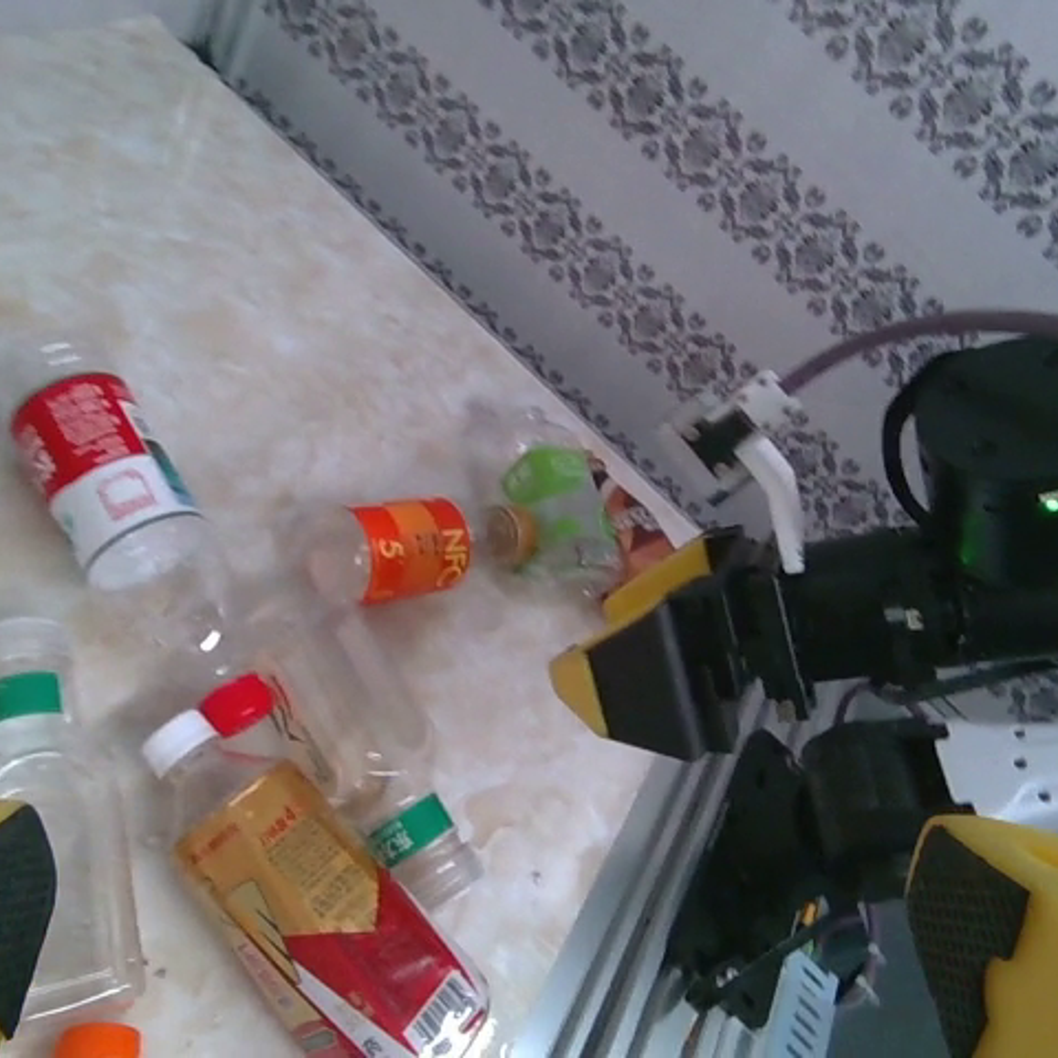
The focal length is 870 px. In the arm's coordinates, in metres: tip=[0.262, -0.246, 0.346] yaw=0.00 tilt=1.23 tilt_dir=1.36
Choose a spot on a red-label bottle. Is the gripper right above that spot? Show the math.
Red-label bottle: at (91, 448)
Going straight down, the gripper lands: below the picture
Gap right in the picture: about -0.066 m
Gap up in the picture: about 0.266 m
Picture right, in the arm's axes = (cos(yaw), sin(yaw)) = (cos(0.00), sin(0.00)) = (1.000, 0.000)
Picture up, in the arm's axes = (-sin(yaw), cos(yaw)) = (0.000, 1.000)
Move = gap right * picture right + gap up * picture up = -0.066 * (1.000, 0.000) + 0.266 * (0.000, 1.000) = (-0.066, 0.266) m
Target = tip + move = (0.262, -0.246) + (-0.066, 0.266) = (0.196, 0.020) m
Length of the move = sqrt((-0.066)^2 + 0.266^2) = 0.274 m
Lined up (within 0.02 m)? 0.274 >= 0.02, so no
